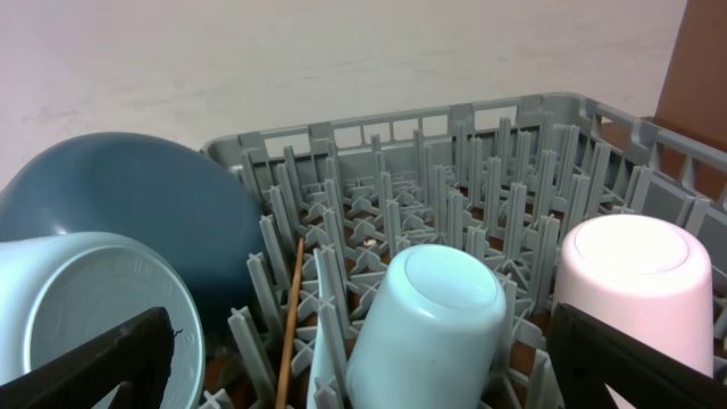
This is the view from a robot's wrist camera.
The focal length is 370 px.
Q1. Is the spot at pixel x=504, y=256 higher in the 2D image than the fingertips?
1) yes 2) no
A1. 1

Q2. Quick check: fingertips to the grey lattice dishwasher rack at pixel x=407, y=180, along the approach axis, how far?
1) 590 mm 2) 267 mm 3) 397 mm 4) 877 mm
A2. 3

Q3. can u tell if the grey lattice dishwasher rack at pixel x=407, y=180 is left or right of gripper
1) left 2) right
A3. 2

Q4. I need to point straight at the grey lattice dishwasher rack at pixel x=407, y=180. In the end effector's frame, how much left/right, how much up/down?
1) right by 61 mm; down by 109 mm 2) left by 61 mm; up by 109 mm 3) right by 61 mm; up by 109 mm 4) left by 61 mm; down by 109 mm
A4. 1

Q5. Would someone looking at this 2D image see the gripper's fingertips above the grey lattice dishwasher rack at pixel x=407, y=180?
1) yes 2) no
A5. 2

